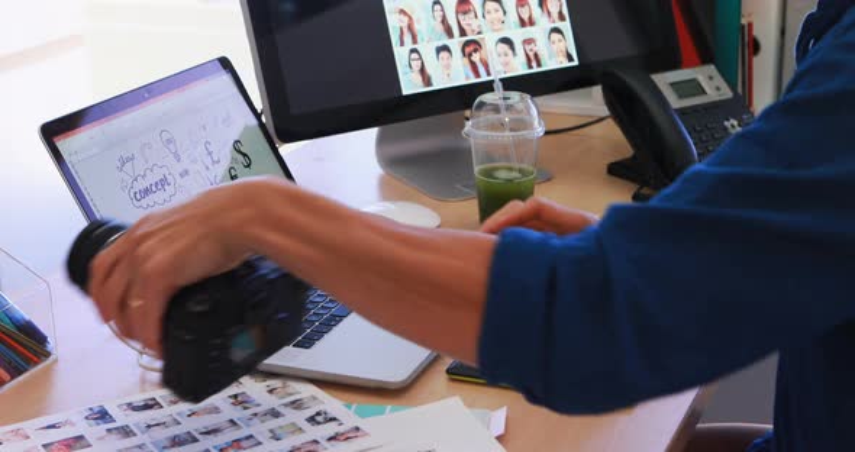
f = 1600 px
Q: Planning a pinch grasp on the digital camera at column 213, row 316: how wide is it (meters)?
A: 0.122 meters.
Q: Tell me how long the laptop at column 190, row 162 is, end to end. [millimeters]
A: 405 millimeters.
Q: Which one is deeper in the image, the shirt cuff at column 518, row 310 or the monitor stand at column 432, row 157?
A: The monitor stand.
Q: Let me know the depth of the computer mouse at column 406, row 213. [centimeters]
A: 177.1 centimeters.
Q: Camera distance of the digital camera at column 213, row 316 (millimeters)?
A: 1235 millimeters.
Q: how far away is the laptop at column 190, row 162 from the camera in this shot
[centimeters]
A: 163.2 centimeters.
